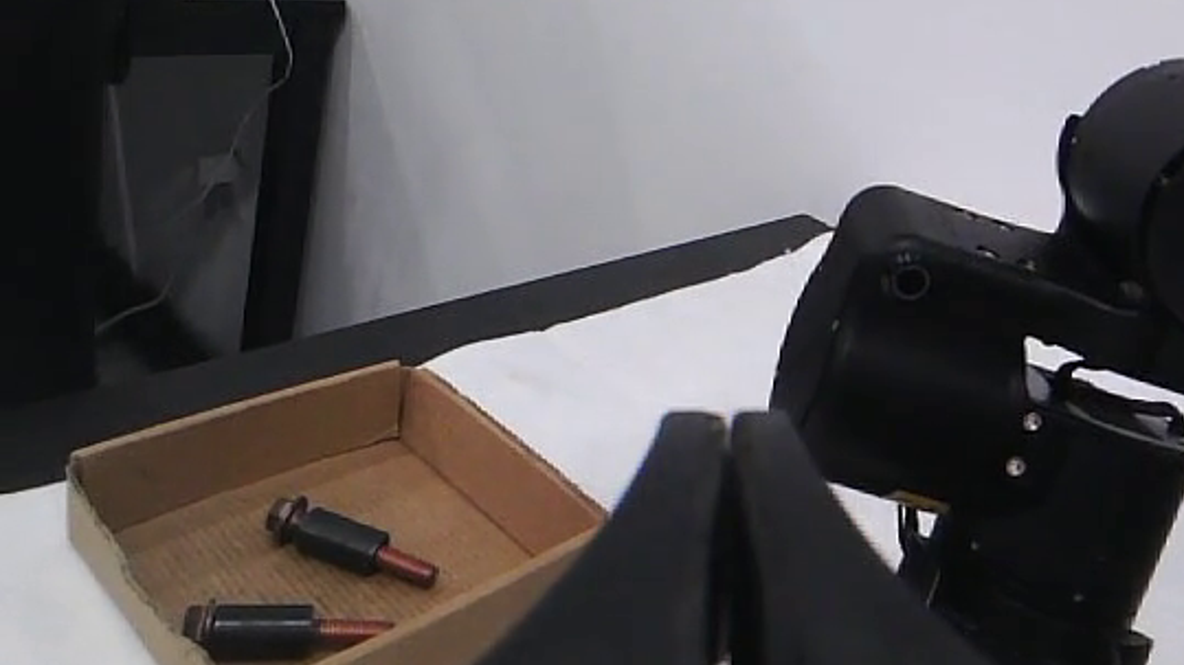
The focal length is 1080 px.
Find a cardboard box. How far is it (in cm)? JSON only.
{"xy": [383, 444], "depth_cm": 54.0}
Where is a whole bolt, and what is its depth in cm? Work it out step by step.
Position in the image: (324, 536)
Edges: (268, 510), (434, 581)
Apparent size = sqrt((434 - 268)^2 + (581 - 510)^2) = 181 px
Actual size: about 7.6 cm
Depth = focal length * actual size / apparent size = 1080 * 7.6 / 181 = 45.3 cm
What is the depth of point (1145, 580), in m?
0.28
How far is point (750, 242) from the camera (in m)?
0.90
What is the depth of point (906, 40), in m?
0.90
